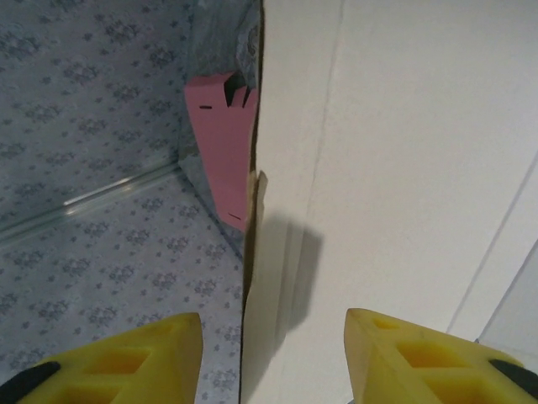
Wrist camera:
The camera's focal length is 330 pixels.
The separation between the fingertips and the pink cardboard blank at (x=223, y=126) measures 17.0 inches.
